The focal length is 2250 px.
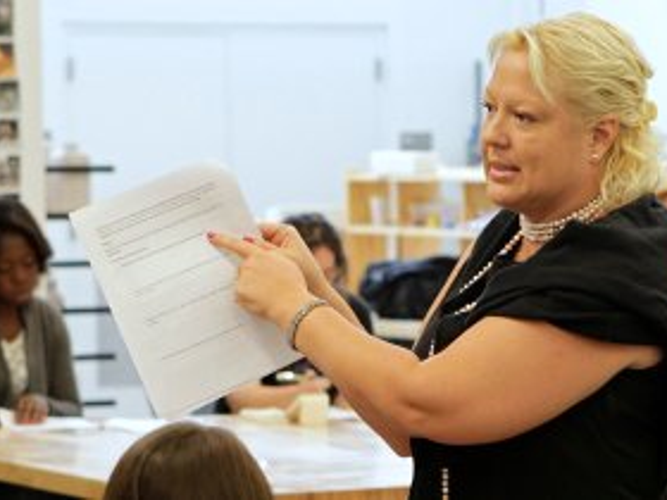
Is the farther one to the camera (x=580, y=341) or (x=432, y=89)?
(x=432, y=89)

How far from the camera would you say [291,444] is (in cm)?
489

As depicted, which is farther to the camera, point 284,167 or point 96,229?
point 284,167

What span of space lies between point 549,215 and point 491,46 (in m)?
0.18

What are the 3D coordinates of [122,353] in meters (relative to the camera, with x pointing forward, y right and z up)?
(11.97, -1.12, -0.55)

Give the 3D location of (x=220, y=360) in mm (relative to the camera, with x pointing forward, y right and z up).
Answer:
(2489, -125, -123)

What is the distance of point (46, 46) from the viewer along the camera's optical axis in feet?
41.4

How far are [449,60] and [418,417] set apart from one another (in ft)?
37.5

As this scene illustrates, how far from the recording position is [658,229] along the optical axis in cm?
231

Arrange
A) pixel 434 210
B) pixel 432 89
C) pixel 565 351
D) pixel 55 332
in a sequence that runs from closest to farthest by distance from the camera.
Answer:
pixel 565 351 → pixel 55 332 → pixel 434 210 → pixel 432 89

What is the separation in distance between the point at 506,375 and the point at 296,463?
232 centimetres

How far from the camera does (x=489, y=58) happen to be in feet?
7.66

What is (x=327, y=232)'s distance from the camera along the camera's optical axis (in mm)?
6336

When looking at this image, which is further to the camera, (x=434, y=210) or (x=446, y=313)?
(x=434, y=210)

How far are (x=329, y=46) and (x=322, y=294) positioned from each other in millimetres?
10862

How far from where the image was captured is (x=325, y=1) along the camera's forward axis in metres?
13.3

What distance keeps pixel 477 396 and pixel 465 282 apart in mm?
263

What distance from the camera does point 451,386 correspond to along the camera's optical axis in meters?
2.19

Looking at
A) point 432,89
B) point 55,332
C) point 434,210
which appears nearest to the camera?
point 55,332

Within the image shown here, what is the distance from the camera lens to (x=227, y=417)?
18.2 ft

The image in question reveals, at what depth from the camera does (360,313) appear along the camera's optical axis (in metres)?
5.50

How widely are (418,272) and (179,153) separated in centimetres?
452

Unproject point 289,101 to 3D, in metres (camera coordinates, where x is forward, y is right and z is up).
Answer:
(13.20, -0.26, 0.87)
